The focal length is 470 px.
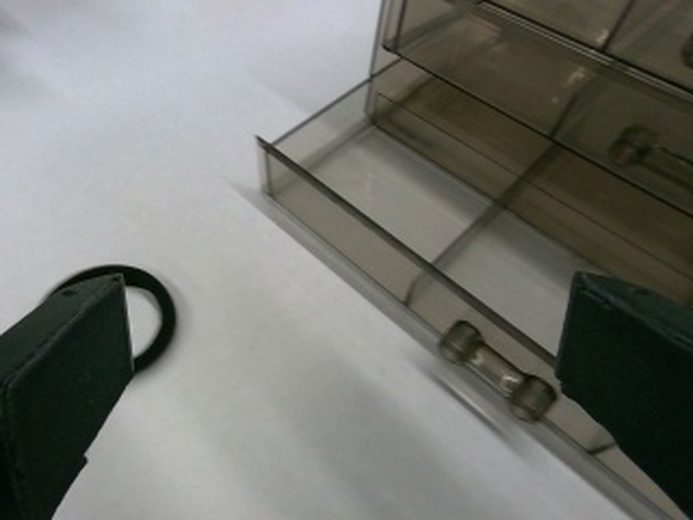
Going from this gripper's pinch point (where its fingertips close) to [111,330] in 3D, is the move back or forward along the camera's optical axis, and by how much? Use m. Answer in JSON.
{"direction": "back", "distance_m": 0.034}

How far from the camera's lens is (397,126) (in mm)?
219

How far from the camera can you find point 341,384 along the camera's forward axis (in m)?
0.154

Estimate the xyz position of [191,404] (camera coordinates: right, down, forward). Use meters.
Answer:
(-0.049, 0.045, 0.144)

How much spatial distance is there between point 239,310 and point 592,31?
0.465 feet

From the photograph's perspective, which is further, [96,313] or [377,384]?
[377,384]

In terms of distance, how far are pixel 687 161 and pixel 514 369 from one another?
80 mm

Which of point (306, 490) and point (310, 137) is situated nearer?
point (306, 490)

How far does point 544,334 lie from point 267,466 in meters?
0.105

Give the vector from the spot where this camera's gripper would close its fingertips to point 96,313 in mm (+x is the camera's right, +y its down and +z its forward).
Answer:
(-39, 2, -38)

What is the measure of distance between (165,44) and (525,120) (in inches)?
7.89

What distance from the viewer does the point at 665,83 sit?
0.469ft

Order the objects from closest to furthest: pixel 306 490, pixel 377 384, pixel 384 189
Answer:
pixel 306 490 < pixel 377 384 < pixel 384 189

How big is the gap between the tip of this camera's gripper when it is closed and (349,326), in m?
0.056

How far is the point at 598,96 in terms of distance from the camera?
0.157m

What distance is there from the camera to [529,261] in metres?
0.192

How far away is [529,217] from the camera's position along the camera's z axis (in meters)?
0.200

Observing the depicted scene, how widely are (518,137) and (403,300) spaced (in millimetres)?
75

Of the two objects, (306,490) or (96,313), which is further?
(306,490)

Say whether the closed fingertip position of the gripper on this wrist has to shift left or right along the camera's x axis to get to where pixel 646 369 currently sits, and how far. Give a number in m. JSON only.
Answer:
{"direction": "right", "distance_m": 0.046}

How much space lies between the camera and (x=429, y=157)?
21.7 cm

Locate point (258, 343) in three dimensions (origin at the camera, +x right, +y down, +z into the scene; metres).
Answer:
(-0.030, 0.028, 0.159)

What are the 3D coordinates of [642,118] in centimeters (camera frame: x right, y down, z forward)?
(8.9, -4.3, 15.2)

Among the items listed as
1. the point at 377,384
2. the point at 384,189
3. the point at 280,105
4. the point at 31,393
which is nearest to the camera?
the point at 31,393

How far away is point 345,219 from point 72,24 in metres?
0.229

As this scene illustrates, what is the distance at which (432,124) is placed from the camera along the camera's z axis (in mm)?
206

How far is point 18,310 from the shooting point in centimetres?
15.5
